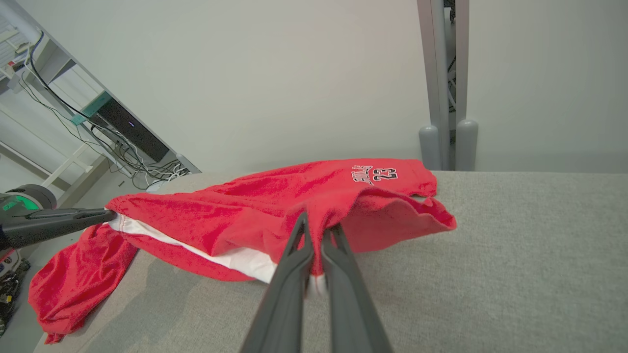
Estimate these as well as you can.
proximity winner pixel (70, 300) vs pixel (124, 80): pixel (70, 300)
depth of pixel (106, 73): 62.1 cm
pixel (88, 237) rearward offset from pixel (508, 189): 15.2 cm
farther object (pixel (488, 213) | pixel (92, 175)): pixel (92, 175)
